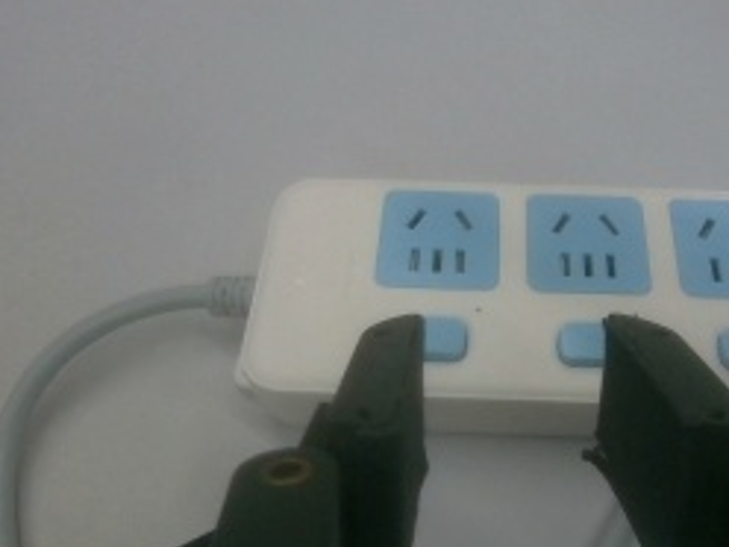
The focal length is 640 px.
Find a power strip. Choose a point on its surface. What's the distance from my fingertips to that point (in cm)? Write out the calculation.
Where the fingertips would meet: pixel (508, 360), depth: about 11.2 cm
Power strip: pixel (515, 263), depth: about 17.8 cm
Forward = object depth - fingertip depth = 17.8 - 11.2 = 6.6 cm
Right of the fingertips: about 0.7 cm
Down from the fingertips: about -2.3 cm
Straight-line distance = sqrt(forward^2 + right^2 + down^2) = sqrt(6.6^2 + 0.7^2 + (-2.3)^2) = 7.0 cm
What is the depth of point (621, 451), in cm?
9.2
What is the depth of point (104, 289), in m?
0.211
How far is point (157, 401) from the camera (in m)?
0.191
